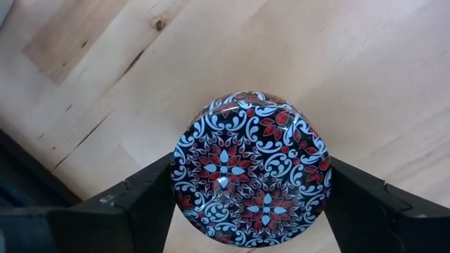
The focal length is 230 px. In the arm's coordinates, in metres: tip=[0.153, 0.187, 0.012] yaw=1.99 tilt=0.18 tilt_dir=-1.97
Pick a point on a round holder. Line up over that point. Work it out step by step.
Round holder: at (250, 171)
Spot straight below the gripper: (247, 168)
Offset right in the image ≈ 0.002 m
Offset up in the image ≈ 0.009 m
Image right, in the arm's axes = (cos(yaw), sin(yaw)) = (cos(1.99), sin(1.99)) = (-0.407, 0.913)
Image up, in the arm's axes = (-sin(yaw), cos(yaw)) = (-0.913, -0.407)
Move = offset right · image right + offset up · image up = 0.002 · (-0.407, 0.913) + 0.009 · (-0.913, -0.407) = (-0.009, -0.002) m
Target = tip + move = (0.153, 0.187) + (-0.009, -0.002) = (0.144, 0.185) m
Distance to move = √((-0.009)² + (-0.002)²) = 0.009 m
Lined up already (within 0.02 m)? 0.009 < 0.02, so yes
